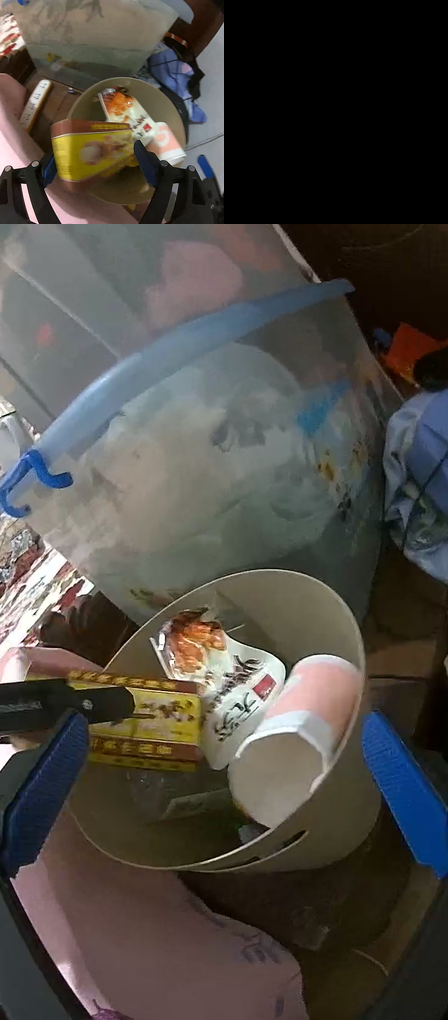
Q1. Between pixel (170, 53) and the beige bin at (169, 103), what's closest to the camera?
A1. the beige bin at (169, 103)

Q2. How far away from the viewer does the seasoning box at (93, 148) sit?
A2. roughly 8.8 cm

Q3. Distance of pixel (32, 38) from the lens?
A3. roughly 18.1 cm

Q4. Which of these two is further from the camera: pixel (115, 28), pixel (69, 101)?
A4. pixel (69, 101)

